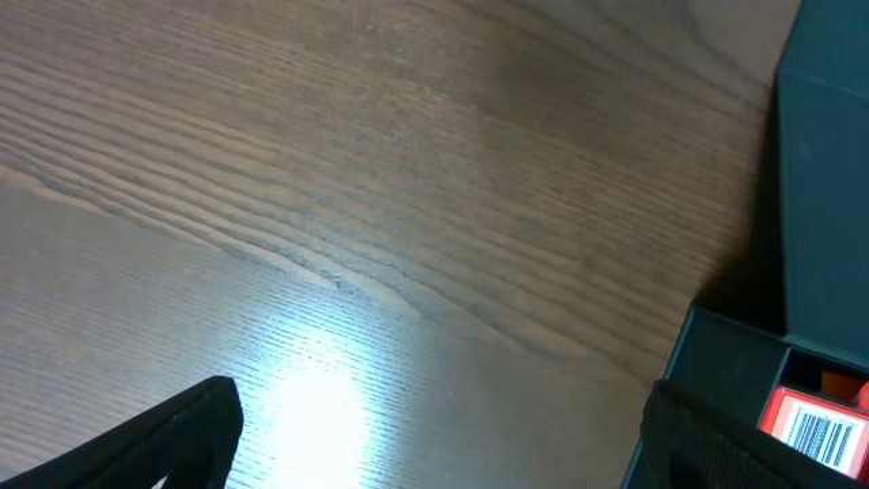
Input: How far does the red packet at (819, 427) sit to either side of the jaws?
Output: Right by 8.0 inches.
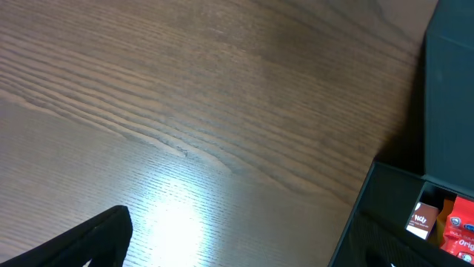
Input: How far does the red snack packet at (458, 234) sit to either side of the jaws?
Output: Right by 9.1 inches.
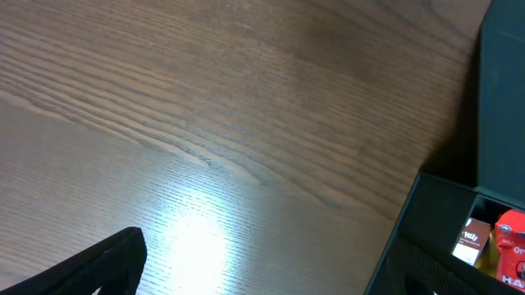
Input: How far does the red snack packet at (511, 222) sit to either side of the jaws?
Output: Right by 9.7 inches.
